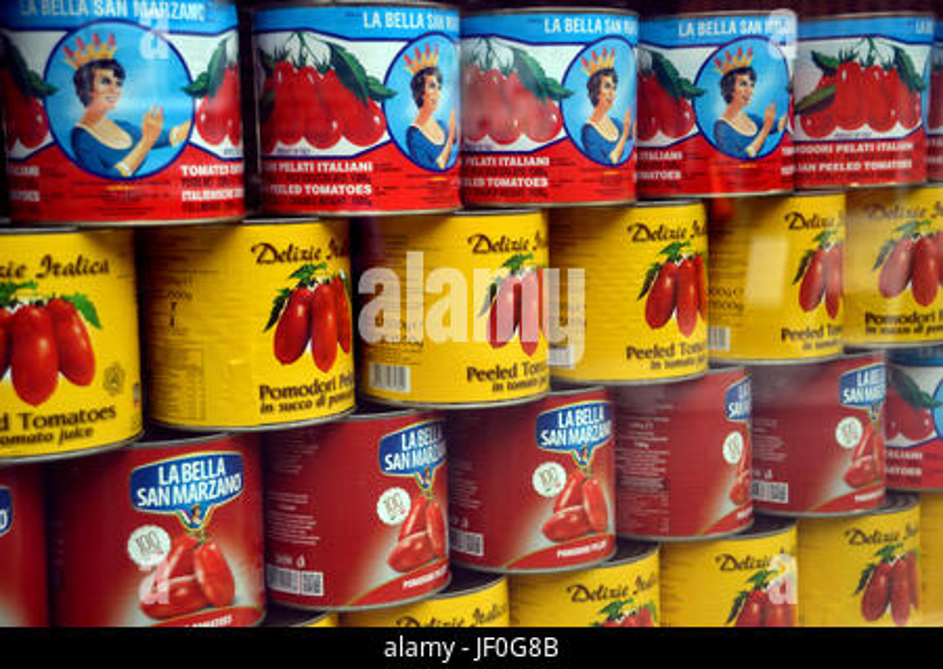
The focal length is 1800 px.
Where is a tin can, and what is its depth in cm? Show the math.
Pixel: (160, 535)
Edge pixels: (51, 565), (260, 508)
Apparent span = √((260 − 51)² + (565 − 508)²) = 217 px
Actual span ≈ 15.4 cm
Depth = focal length × actual span / apparent span = 1800 × 15.4 / 217 = 127.7 cm
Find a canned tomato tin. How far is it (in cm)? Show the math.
Pixel: (248, 324)
Edge pixels: (149, 382), (348, 265)
Apparent span = √((348 − 149)² + (382 − 265)²) = 231 px
Actual span ≈ 16.6 cm
Depth = focal length × actual span / apparent span = 1800 × 16.6 / 231 = 129.4 cm
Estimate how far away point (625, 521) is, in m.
1.48
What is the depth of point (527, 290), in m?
1.35
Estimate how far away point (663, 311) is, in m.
1.41
